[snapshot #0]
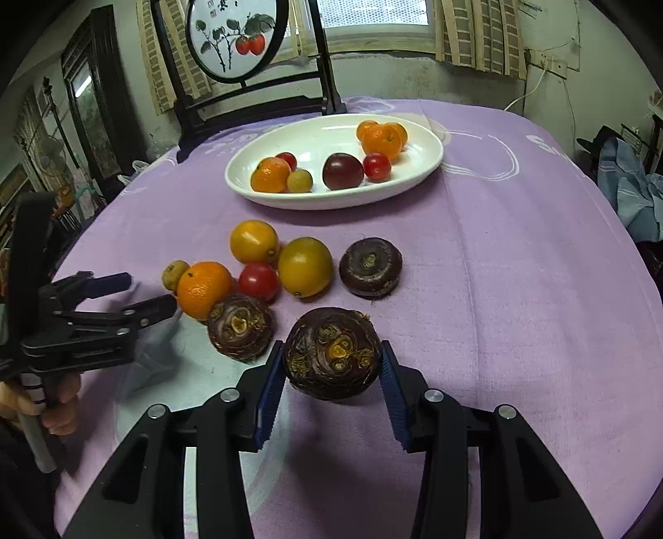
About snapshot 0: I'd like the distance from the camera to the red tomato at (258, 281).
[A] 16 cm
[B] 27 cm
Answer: A
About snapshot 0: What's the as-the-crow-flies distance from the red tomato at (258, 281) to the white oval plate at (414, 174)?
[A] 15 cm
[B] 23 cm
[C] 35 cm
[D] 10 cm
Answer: A
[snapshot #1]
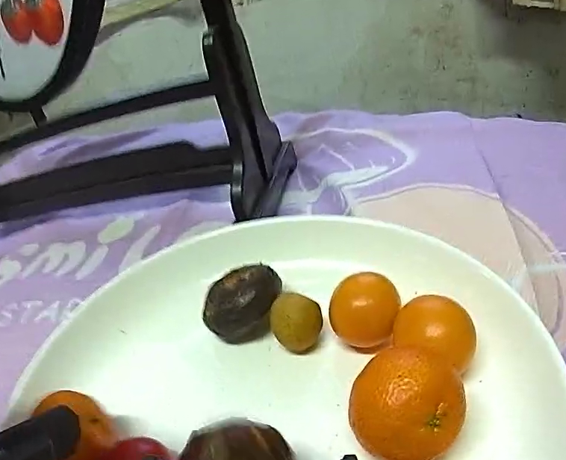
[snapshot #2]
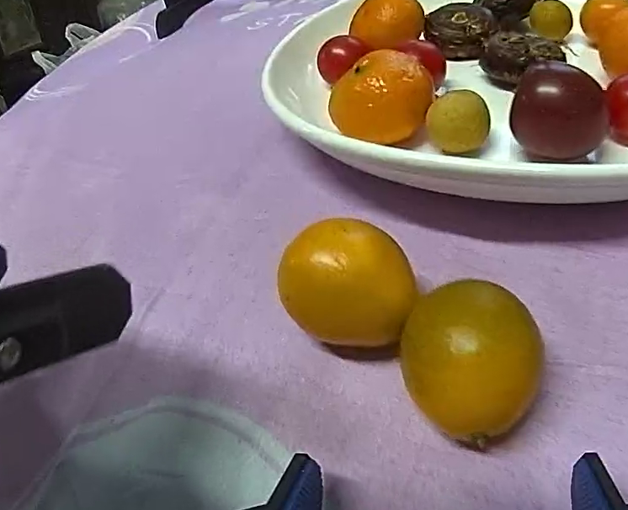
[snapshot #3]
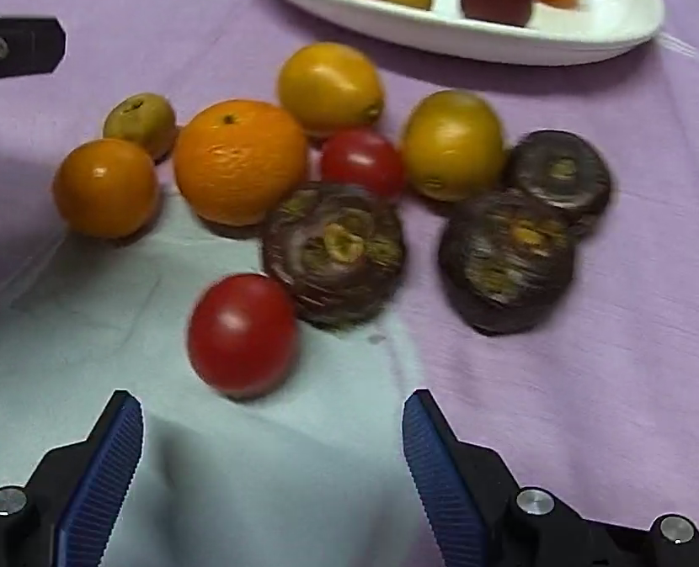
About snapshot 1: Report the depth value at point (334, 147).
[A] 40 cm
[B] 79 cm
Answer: A
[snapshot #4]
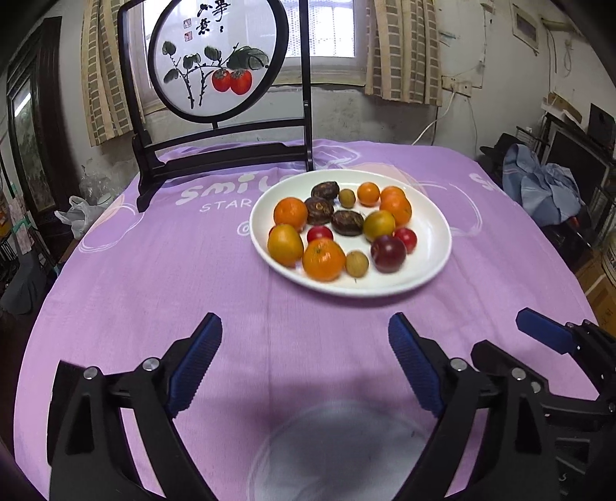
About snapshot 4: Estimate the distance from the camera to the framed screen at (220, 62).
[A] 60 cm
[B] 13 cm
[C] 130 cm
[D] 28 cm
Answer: D
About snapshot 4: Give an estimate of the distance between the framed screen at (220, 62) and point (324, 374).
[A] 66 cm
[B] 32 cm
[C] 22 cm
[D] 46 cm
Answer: D
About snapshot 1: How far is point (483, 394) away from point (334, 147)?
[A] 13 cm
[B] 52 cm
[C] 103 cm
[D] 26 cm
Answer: D
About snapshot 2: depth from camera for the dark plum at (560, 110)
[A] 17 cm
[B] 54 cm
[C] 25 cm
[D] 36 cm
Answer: A
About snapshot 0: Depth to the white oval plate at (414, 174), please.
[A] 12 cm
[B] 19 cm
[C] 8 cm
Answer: B
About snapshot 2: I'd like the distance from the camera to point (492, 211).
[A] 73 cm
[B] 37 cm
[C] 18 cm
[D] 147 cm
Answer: C
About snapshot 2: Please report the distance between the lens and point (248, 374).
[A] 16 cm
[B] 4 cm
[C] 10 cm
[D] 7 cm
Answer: A
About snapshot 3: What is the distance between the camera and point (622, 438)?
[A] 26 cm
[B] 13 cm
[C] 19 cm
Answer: B
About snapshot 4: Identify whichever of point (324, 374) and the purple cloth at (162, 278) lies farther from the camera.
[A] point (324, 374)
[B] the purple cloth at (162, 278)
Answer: B
